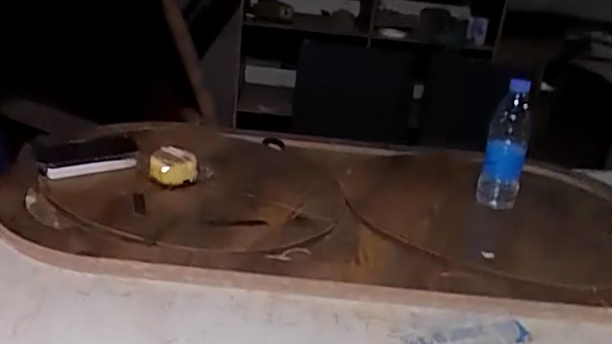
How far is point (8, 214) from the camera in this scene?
0.788 m

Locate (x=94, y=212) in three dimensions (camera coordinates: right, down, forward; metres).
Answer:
(-0.295, 0.056, 0.816)

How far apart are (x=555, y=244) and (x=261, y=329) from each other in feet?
1.536

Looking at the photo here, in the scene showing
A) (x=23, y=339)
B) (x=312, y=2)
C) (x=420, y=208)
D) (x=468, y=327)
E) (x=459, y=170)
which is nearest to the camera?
(x=23, y=339)

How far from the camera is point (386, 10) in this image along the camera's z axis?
208.5 centimetres

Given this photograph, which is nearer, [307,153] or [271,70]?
[307,153]

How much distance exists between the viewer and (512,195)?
0.932 m

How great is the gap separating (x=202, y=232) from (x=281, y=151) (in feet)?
1.022

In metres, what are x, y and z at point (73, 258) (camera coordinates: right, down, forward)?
(-0.288, 0.108, 0.723)

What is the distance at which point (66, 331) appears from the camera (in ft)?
2.084

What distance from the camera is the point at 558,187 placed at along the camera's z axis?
1023mm

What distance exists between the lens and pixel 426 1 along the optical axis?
1976 mm

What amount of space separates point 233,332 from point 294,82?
6.085ft

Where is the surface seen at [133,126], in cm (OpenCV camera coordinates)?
(-32.4, -8.5, 109.8)

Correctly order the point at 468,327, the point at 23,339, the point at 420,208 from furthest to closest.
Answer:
the point at 420,208 > the point at 468,327 > the point at 23,339

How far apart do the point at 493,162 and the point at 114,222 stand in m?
0.572

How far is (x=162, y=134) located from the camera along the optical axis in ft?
3.489

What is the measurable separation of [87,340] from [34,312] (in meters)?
0.078

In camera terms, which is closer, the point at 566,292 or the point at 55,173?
the point at 566,292

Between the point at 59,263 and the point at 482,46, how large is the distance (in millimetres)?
1972

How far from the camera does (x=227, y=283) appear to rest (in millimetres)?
721

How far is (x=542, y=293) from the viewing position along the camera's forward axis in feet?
2.390
